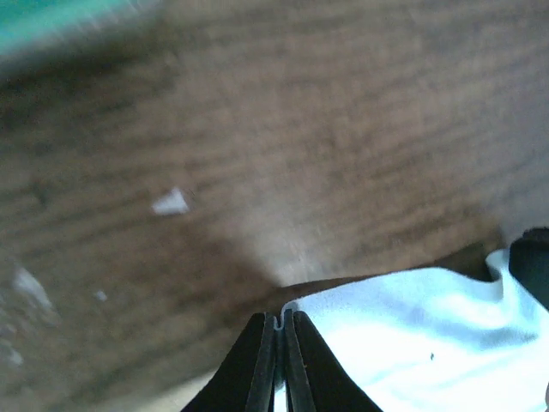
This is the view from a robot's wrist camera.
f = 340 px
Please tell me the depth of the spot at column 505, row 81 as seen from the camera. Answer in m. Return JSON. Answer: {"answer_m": 0.104}
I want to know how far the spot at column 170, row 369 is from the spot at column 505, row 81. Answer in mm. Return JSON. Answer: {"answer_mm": 132}
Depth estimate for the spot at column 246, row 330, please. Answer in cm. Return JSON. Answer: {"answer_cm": 7.9}
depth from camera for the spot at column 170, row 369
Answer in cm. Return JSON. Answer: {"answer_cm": 9.1}
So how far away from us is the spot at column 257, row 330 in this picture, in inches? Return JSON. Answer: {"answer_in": 3.1}
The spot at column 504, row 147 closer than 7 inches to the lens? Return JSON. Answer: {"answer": true}
